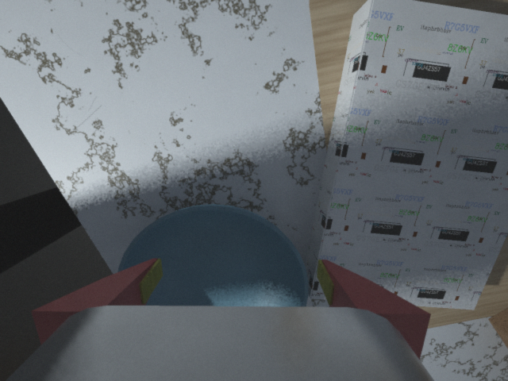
Q: How far ahead along the tool axis is the book from the TCP? (in centimeters) Answer in JSON.
A: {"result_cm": 3.6}
Q: For the fingertips to meet the spot at (253, 44), what sideways, vertical and forward/back shift is required? (in centimeters) Answer in JSON. Count right and up and forward as positive.
A: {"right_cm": 0.9, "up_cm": 15.2, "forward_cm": 5.9}
Q: How far in front of the tool tip does the bowl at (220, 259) sit along the tool axis, ignoring sideways offset? (in centimeters) Answer in JSON.
A: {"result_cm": 5.6}
Q: Tell me the horizontal and vertical moves to align the end effector with the book. (in centimeters) Answer in JSON. Count right and up as positive.
A: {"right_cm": 13.2, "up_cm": 7.2}
Q: What two moves in the plane normal to the approach direction would put the TCP in line with the spot at (190, 105)? (in centimeters) Answer in JSON. Use signs: + is right and up.
A: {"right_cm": -4.1, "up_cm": 10.9}
Q: hand lined up w/ the bowl to within 2 cm? Answer in JSON.
A: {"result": false}
Q: If I'm the end effector, what's the offset to the spot at (345, 163) from my fingertips? (in centimeters) Answer in JSON. Use signs: + is right and up and forward.
A: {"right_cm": 7.8, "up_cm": 6.5, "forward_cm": 3.4}
